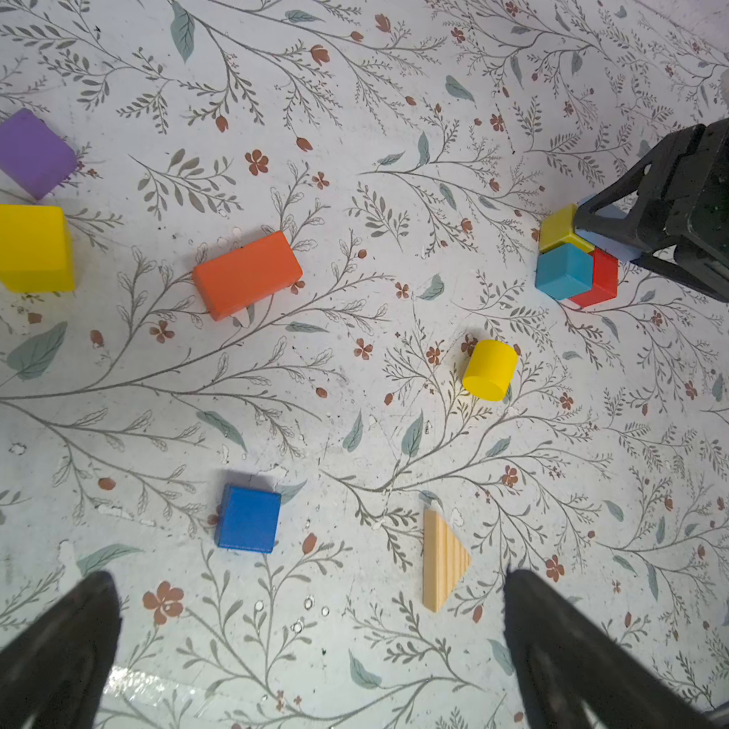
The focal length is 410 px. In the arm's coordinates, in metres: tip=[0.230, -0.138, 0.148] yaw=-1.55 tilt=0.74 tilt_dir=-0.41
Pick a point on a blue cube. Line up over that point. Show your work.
Blue cube: at (248, 518)
Going straight down, the gripper lands at: (221, 513)
Gap right in the picture ≈ 0.014 m
Gap up in the picture ≈ -0.003 m
Picture right, in the arm's axes = (cos(yaw), sin(yaw)) = (cos(-1.55), sin(-1.55)) = (0.021, -1.000)
Picture up, in the arm's axes = (-sin(yaw), cos(yaw)) = (1.000, 0.021)
Move = gap right · picture right + gap up · picture up = 0.014 · (0.021, -1.000) + (-0.003) · (1.000, 0.021) = (-0.003, -0.014) m
Target = tip + move = (0.230, -0.138) + (-0.003, -0.014) = (0.227, -0.152) m
Length of the move = √((-0.003)² + (-0.014)²) = 0.014 m
Lined up before the move (within 0.02 m)? 0.014 < 0.02, so yes
